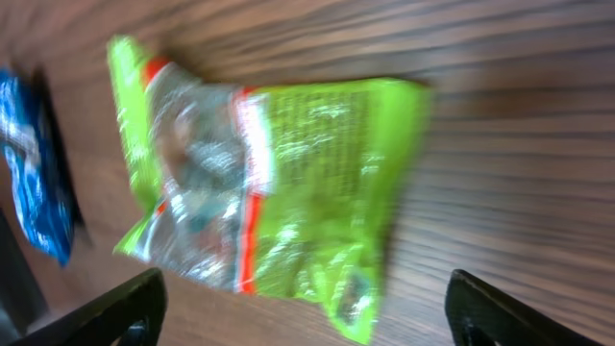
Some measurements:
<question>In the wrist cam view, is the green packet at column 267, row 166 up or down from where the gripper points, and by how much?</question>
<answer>0.4 inches up.</answer>
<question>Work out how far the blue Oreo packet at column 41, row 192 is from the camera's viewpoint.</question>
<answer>11.1 inches.</answer>
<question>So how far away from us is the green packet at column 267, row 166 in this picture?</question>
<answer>6.1 inches.</answer>
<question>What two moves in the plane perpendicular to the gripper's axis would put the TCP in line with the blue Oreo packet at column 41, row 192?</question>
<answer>9.5 inches left / 2.5 inches down.</answer>
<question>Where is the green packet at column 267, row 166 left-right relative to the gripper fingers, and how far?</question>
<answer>0.7 inches left.</answer>
